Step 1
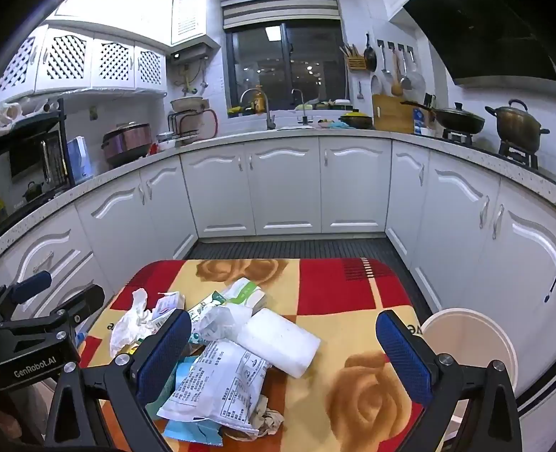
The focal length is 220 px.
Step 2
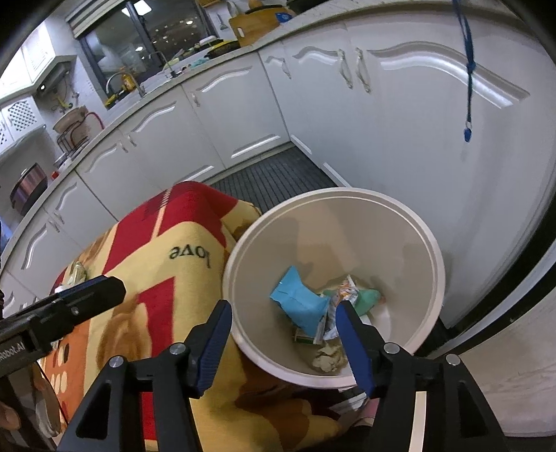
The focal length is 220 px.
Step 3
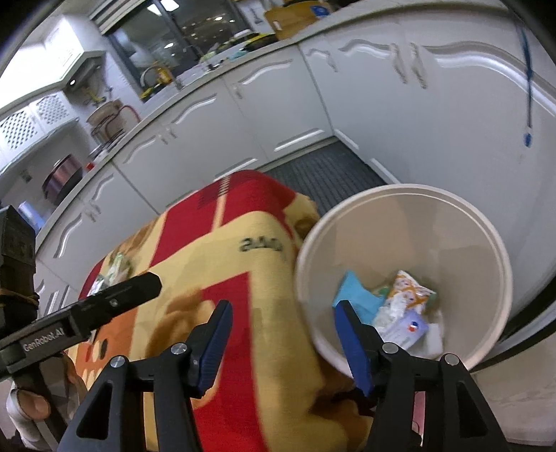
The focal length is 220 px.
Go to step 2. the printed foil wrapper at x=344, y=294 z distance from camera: 36 cm
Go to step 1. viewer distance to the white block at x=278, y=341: 22 cm
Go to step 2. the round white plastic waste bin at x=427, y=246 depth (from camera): 22 cm
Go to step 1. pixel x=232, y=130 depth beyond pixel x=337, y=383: 158 cm
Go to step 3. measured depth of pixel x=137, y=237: 40 cm
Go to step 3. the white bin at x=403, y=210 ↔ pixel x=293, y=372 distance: 28 cm
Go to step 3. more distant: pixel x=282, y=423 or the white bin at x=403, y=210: the white bin at x=403, y=210
